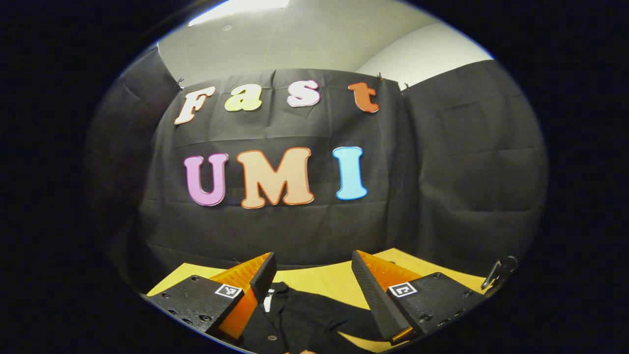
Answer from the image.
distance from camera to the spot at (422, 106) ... 25 in
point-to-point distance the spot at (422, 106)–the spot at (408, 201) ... 24 in
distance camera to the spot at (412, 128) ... 29 in
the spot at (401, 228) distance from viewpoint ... 28 in
